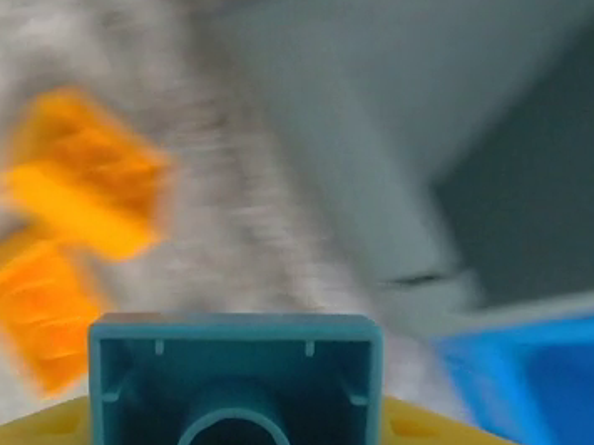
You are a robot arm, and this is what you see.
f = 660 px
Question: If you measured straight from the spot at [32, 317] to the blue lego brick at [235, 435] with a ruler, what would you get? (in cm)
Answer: 14.2 cm

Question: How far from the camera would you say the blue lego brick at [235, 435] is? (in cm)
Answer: 7.8 cm

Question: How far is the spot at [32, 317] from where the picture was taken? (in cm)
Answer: 19.8 cm

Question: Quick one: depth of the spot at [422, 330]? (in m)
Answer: 0.269 m

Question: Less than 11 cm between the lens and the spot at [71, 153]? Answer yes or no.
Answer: No

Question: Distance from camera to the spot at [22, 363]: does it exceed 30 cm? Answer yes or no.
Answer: No

